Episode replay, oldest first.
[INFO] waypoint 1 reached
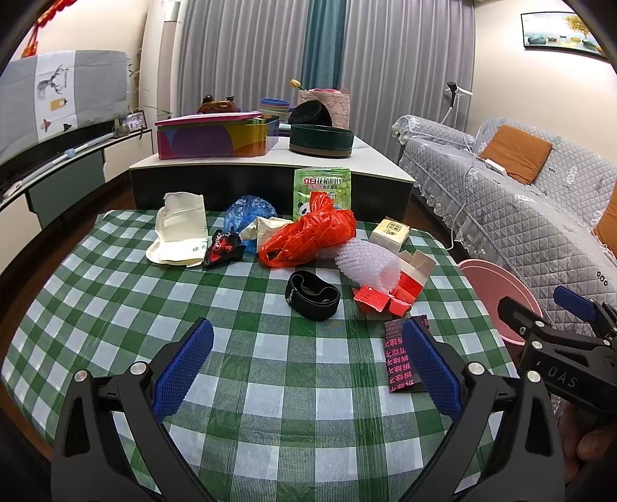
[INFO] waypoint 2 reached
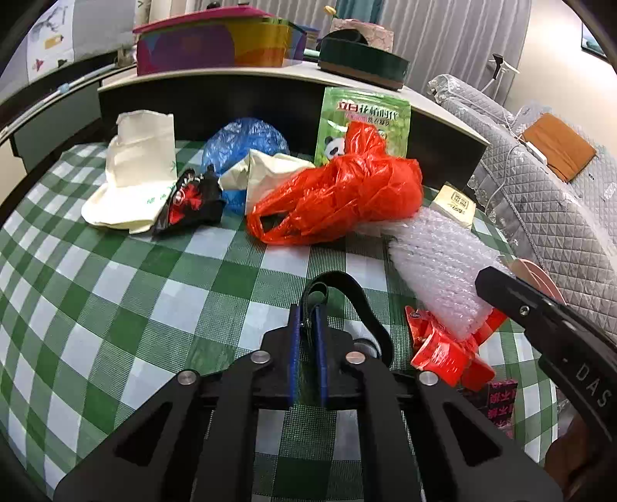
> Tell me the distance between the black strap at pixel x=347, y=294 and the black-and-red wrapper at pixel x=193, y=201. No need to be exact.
5 inches
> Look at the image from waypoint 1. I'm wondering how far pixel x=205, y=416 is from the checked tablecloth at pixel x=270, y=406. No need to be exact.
2 inches
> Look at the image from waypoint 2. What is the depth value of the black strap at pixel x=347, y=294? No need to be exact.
5 inches
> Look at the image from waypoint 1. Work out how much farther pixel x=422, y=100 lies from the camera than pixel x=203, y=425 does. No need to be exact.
65 inches
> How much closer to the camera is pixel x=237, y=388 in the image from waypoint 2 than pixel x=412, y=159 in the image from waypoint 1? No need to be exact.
55 inches
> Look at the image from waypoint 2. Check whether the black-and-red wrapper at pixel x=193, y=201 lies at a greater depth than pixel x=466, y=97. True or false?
false
